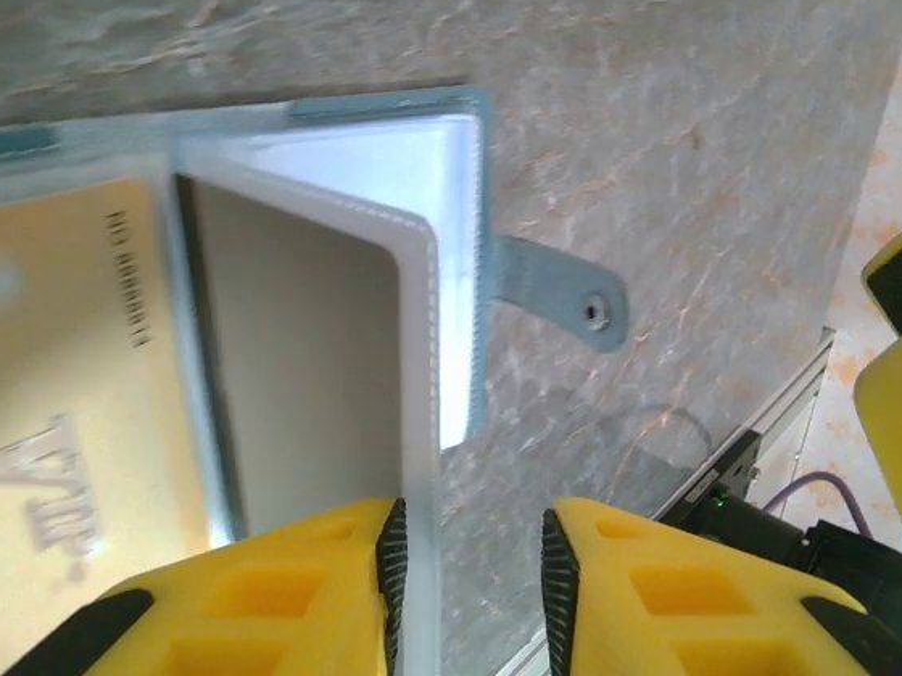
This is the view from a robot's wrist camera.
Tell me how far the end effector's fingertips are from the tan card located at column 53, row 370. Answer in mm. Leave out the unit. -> 71
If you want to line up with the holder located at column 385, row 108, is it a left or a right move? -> left
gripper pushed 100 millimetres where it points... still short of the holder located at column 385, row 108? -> Nope
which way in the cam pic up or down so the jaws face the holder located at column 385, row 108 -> up
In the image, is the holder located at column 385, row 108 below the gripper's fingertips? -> Nope
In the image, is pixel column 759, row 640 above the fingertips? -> Nope
